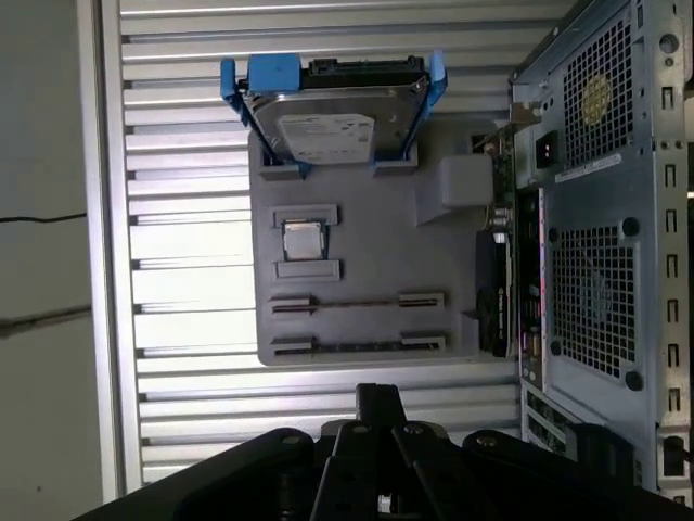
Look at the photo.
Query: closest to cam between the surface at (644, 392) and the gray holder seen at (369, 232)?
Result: surface at (644, 392)
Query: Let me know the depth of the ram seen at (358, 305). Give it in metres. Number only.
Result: 0.367
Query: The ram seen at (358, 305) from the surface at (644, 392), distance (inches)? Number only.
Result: 8.2
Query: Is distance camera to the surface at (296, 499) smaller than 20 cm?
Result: yes
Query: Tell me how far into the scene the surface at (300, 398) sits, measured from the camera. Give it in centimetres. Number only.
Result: 37.9
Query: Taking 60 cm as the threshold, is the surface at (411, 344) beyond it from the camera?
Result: no
